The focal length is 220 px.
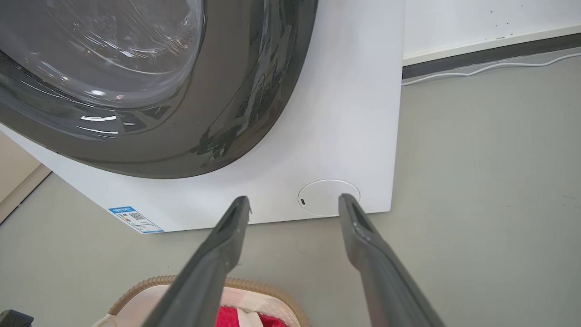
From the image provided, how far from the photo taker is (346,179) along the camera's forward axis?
0.953 ft

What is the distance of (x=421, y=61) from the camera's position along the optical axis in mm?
562

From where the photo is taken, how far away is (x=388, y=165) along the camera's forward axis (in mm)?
270
